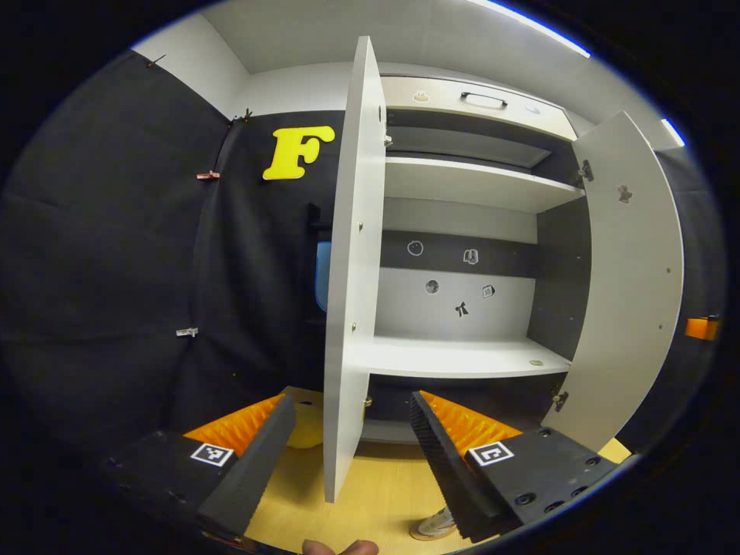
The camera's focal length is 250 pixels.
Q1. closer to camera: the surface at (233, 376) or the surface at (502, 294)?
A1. the surface at (502, 294)

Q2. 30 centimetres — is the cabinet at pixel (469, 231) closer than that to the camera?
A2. no

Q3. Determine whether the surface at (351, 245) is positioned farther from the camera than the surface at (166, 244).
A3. no

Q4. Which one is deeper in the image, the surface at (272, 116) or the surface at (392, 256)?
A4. the surface at (272, 116)

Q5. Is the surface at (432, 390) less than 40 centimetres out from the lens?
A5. no

